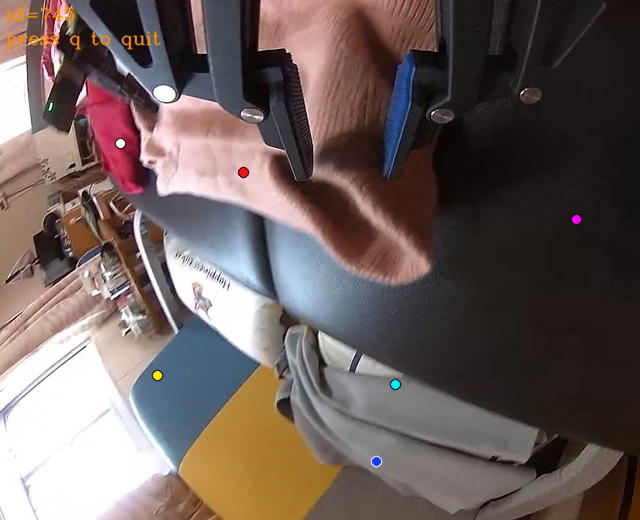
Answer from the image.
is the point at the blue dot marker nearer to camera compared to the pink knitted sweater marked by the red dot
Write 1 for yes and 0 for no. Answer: 0
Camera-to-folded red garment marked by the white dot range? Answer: Close to 0.456m.
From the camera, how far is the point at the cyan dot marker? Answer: 0.453m or so.
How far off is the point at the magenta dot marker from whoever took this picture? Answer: Depth: 0.125m.
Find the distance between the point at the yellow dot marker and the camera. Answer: 0.869m from the camera.
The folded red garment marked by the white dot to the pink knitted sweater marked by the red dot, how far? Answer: That's roughly 0.433m.
